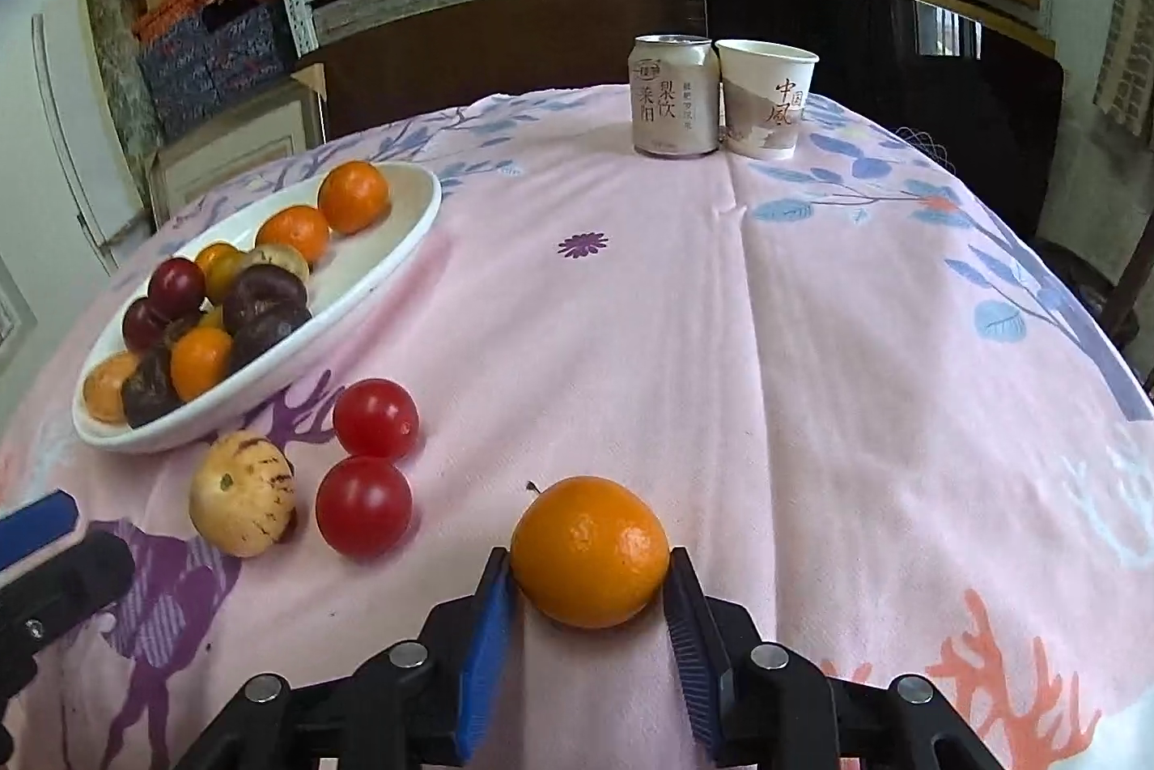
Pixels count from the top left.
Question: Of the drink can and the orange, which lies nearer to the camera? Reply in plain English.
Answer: Of the drink can and the orange, the lower depth value goes to the orange.

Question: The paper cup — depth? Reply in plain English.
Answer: The paper cup has a depth from the camera of 26.1 centimetres.

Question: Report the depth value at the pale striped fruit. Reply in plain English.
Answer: The pale striped fruit sits 12.7 centimetres from the camera.

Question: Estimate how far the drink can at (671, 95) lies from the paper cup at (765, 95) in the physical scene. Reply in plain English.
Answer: The vector from the paper cup to the drink can has a length of 6.4 centimetres.

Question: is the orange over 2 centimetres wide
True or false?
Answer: True

